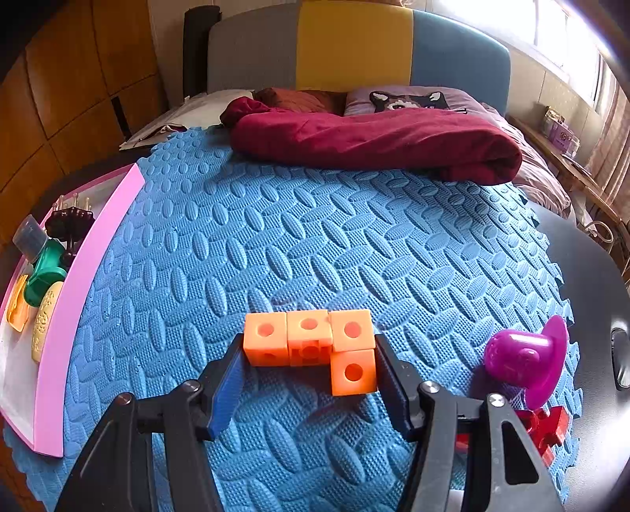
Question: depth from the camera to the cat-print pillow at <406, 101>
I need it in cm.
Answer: Around 47 cm.

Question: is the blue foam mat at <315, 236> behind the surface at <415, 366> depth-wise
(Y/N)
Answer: Y.

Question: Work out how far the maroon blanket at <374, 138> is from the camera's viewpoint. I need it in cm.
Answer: Around 20 cm.

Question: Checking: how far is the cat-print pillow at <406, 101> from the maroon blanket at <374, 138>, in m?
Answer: Around 0.46 m.

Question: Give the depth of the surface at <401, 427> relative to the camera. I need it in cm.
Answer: Around 7 cm.

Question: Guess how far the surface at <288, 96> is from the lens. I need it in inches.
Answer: Around 16 in.

